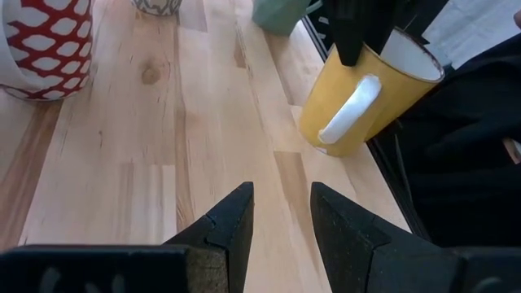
From the viewpoint of this photo, the red-and-white patterned mug @ (x=41, y=49) is 17 centimeters away.
The yellow mug @ (x=357, y=102) has a width of 8 centimeters.
The yellow mug @ (x=357, y=102) lies at roughly 21 centimeters from the camera.
End to end, the yellow mug @ (x=357, y=102) spans about 14 centimeters.
